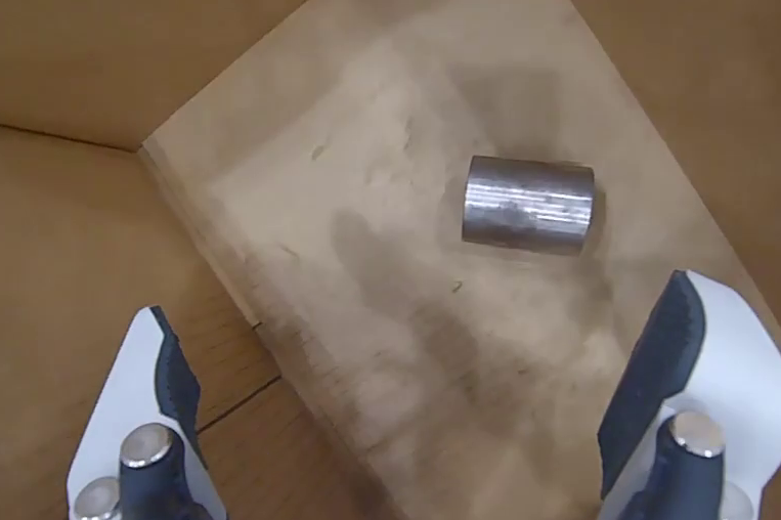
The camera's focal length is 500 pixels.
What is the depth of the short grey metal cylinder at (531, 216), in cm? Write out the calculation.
Actual size: about 3.8 cm
Edges: (529, 251), (536, 161)
Size in the image = sqrt((536 - 529)^2 + (251 - 161)^2) = 90 px
Distance = focal length * actual size / size in the image = 500 * 3.8 / 90 = 21.1 cm
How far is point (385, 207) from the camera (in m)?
0.24
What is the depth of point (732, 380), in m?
0.09
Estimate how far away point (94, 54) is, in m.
0.19
